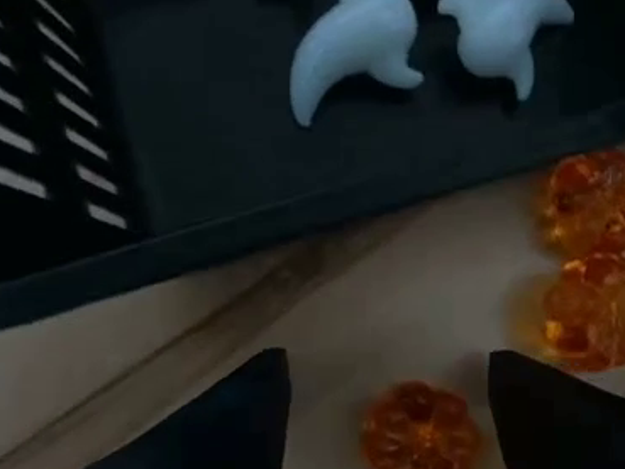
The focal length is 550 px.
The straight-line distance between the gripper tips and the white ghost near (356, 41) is 7 centimetres.
